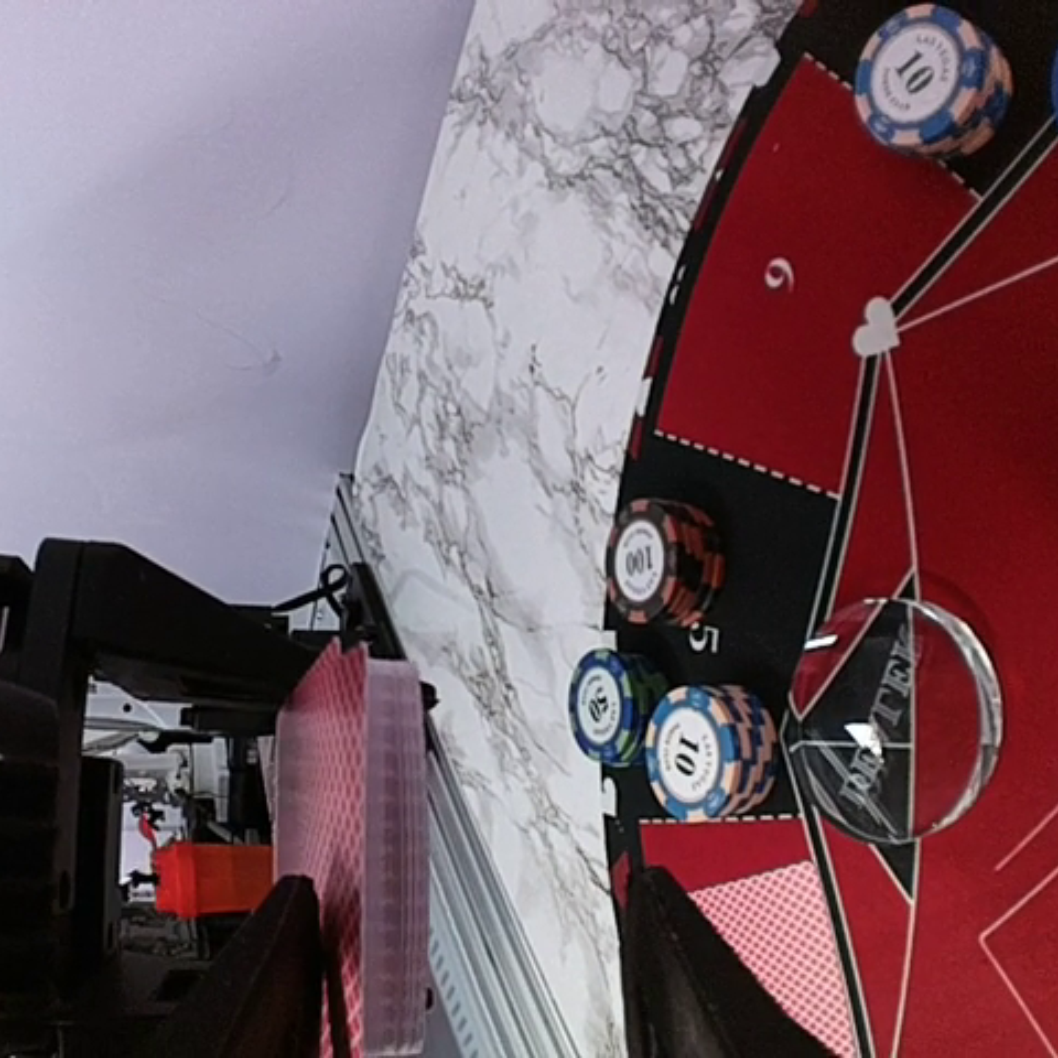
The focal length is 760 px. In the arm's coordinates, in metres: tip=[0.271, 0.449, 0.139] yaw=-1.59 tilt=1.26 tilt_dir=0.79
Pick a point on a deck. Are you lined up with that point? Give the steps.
Deck: pixel (369, 862)
Spot straight below the gripper: (953, 801)
Gap right in the picture ≈ -0.011 m
Gap up in the picture ≈ 0.006 m (measured in the arm's xy plane; from this camera angle, the point appears below the landing spot)
Picture right, in the arm's axes = (cos(yaw), sin(yaw)) = (cos(-1.59), sin(-1.59)) = (-0.019, -1.000)
Picture up, in the arm's axes = (-sin(yaw), cos(yaw)) = (1.000, -0.019)
Move = gap right · picture right + gap up · picture up = -0.011 · (-0.019, -1.000) + 0.006 · (1.000, -0.019) = (0.006, 0.011) m
New position = tip + move = (0.271, 0.449) + (0.006, 0.011) = (0.277, 0.460) m
Distance to move = √(0.006² + 0.011²) = 0.013 m
Lined up (within 0.02 m)? 0.013 < 0.02, so yes
